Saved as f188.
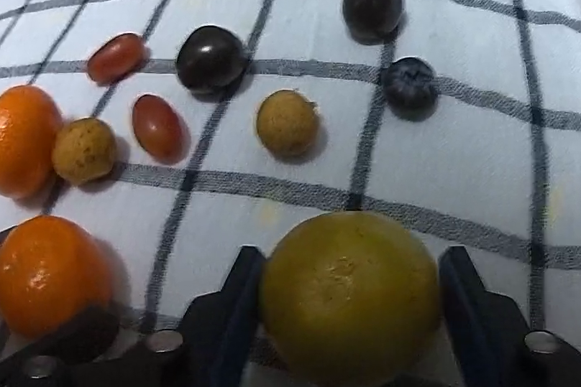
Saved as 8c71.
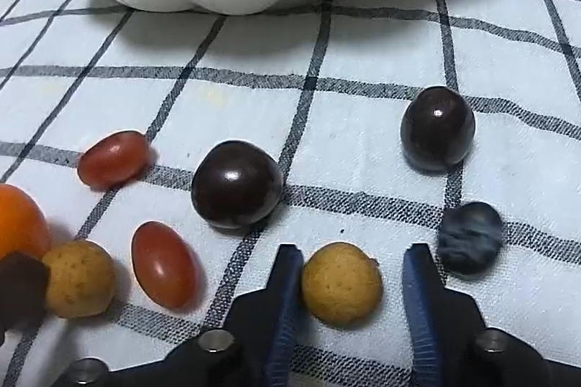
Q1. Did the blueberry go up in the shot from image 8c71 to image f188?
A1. Yes.

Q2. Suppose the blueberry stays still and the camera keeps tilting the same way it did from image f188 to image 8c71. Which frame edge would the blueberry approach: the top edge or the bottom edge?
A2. The bottom edge.

